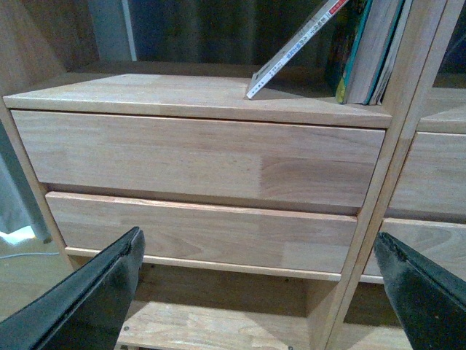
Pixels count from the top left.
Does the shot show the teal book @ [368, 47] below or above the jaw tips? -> above
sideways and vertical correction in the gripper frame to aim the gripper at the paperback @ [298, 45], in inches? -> right 3.1 / up 1.2
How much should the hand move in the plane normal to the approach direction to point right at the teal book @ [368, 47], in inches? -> right 6.6 / up 1.2
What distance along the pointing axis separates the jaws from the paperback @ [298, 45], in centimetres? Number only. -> 33.3
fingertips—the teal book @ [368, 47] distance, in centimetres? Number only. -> 37.1
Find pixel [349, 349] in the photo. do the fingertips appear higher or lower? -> higher
